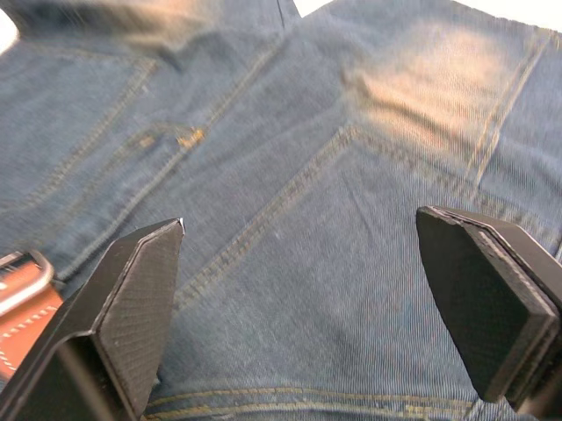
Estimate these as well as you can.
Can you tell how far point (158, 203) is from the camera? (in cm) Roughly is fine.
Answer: approx. 23 cm
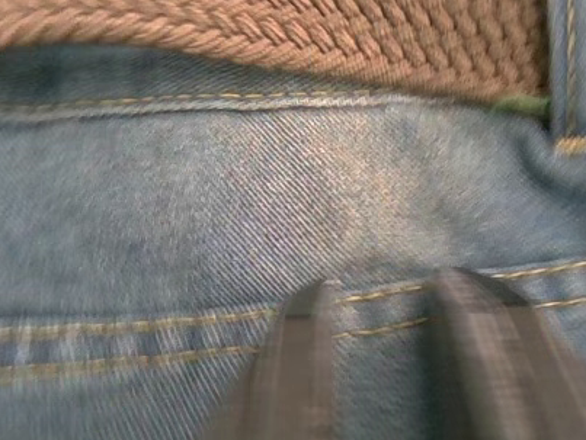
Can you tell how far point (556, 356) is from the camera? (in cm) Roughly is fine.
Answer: approx. 7 cm
